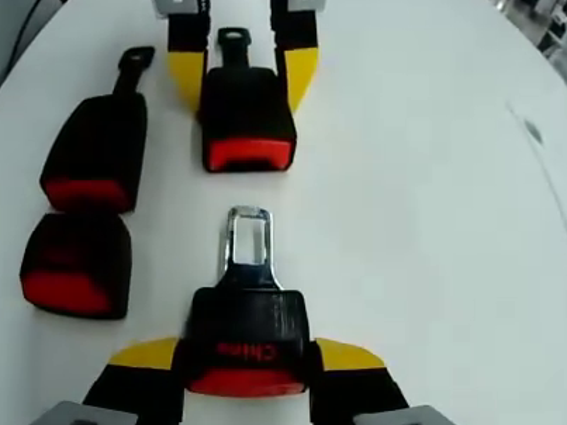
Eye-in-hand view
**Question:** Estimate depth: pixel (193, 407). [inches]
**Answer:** 4.6 inches

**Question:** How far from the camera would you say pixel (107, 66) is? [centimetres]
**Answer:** 20.1 centimetres

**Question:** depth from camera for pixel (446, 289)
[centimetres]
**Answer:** 16.9 centimetres

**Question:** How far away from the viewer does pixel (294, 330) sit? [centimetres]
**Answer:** 11.5 centimetres

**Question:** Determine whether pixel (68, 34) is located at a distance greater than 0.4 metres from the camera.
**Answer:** nope

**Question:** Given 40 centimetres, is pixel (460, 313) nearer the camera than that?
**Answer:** yep

